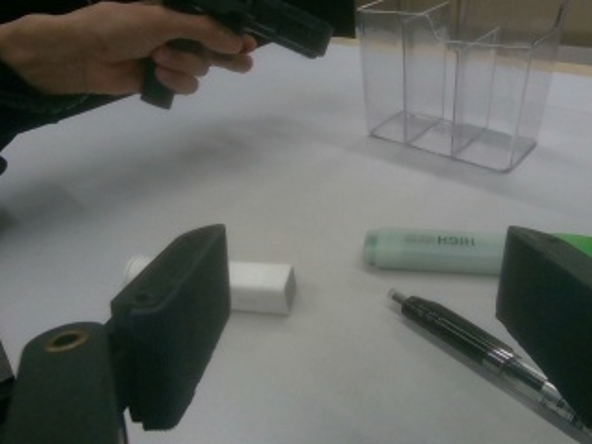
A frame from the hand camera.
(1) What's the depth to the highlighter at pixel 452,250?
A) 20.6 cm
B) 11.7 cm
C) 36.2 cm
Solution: A
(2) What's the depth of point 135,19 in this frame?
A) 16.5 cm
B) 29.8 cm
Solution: B
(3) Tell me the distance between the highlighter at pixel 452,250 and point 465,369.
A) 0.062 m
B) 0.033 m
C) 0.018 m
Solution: A
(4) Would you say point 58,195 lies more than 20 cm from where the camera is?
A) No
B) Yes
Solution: B
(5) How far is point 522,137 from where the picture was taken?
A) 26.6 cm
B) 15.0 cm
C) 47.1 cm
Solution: A
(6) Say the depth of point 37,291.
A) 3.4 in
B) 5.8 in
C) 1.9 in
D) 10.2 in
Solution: D
